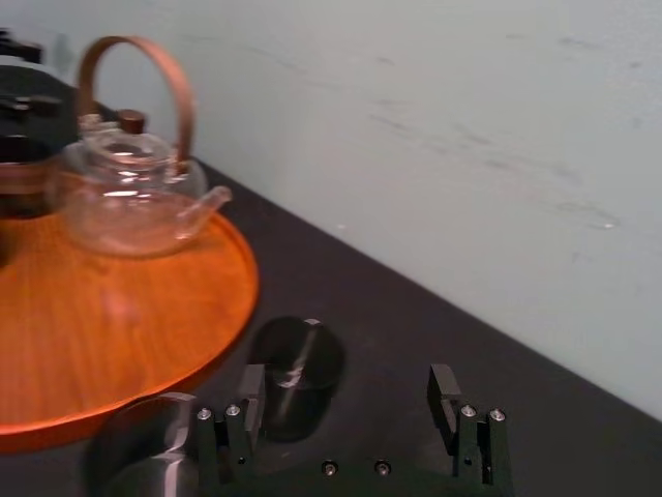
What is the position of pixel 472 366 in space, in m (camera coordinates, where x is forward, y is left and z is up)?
(0.399, -0.137, -0.109)

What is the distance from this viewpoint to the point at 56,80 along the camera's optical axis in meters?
0.769

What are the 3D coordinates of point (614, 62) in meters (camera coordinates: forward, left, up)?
(0.349, -0.243, 0.166)

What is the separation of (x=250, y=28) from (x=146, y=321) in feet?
1.305

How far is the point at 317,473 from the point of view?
12.0 cm

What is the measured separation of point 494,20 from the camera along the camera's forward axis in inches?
15.05

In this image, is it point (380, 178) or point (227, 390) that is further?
point (380, 178)

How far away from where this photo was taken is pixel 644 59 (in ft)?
1.109

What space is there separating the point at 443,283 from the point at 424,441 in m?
0.228

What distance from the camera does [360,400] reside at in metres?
0.327

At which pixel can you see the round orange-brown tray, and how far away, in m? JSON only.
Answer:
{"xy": [125, 331], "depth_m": 0.315}

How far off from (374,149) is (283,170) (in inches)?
5.60

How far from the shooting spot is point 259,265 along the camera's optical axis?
0.444m

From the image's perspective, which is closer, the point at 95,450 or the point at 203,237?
the point at 95,450

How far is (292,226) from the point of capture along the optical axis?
0.537 m

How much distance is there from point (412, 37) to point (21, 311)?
43.5cm

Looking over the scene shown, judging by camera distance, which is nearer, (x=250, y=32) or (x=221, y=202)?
(x=221, y=202)

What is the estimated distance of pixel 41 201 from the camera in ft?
1.284
